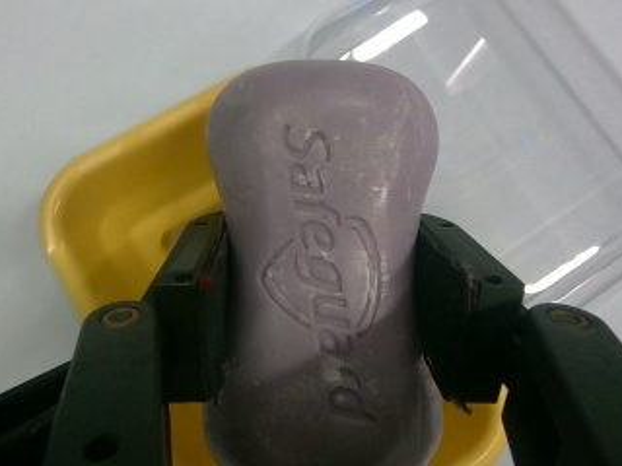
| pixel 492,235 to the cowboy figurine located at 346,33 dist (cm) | No cowboy figurine in view. |
| measured depth of the yellow soap dish located at 129,208 (cm) | 13.4 |
| can see the lid | True. |
| depth reading for pixel 187,303 (cm) | 6.8 |
